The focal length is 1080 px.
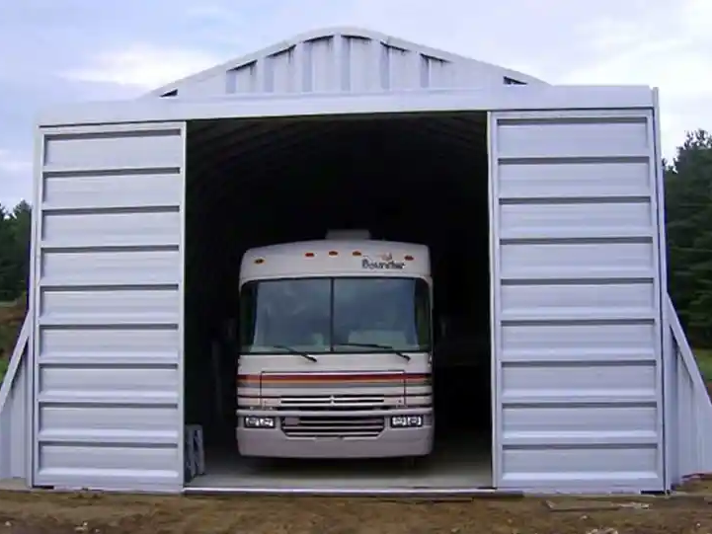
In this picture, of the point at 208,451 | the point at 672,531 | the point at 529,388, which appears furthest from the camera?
the point at 208,451

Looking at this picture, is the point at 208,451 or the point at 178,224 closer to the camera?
the point at 178,224

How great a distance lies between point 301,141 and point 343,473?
13.9 feet

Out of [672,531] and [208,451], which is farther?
[208,451]

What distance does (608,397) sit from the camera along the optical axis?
34.0 feet

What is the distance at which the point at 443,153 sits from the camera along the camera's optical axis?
46.6 feet

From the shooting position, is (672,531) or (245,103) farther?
(245,103)

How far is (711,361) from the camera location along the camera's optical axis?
147 ft

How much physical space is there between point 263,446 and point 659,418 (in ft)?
13.2

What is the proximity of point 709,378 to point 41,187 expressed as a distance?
24.0 metres

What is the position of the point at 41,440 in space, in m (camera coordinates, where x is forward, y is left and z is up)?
(11.04, 3.22, -1.78)

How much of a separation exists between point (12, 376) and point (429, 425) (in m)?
4.42

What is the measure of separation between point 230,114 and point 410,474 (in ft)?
14.1

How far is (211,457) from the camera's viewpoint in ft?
43.2

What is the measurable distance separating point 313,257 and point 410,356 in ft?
5.38

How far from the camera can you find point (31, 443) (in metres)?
11.1

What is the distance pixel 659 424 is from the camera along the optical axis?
33.7 ft

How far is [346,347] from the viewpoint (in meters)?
11.4

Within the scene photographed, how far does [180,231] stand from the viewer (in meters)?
10.9

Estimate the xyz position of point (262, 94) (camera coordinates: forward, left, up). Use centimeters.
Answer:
(1113, 97, 178)

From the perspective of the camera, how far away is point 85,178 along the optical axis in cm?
1122

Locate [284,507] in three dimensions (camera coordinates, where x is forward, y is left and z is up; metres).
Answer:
(10.06, 0.66, -2.25)

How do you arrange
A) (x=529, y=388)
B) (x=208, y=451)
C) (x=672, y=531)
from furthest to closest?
(x=208, y=451) → (x=529, y=388) → (x=672, y=531)
